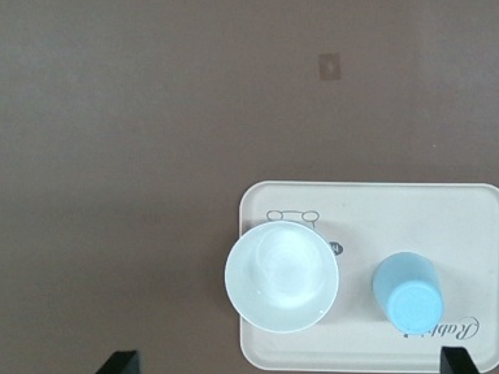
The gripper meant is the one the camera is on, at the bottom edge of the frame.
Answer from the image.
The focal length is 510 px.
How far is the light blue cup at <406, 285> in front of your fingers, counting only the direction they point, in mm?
Still 322 mm.
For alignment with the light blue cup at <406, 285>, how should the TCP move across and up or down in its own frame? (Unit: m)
Move the gripper 0.089 m to the right and 0.081 m down.
